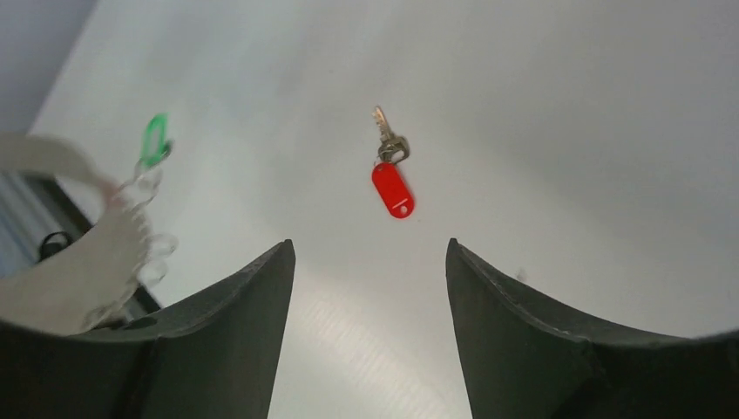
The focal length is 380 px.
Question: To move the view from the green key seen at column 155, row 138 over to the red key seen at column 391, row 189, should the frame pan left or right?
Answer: right

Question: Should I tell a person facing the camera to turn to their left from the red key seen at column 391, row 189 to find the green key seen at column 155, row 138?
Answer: no

